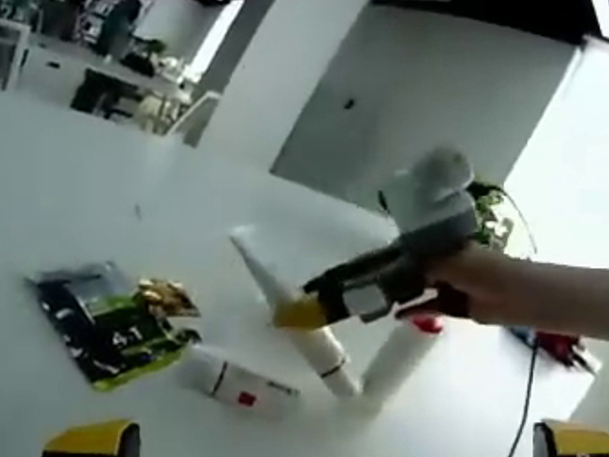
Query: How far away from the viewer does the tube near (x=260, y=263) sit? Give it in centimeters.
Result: Roughly 33.3 centimeters.
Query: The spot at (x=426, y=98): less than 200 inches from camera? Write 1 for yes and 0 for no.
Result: 1
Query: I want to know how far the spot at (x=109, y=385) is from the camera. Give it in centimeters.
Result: Roughly 26.9 centimeters.
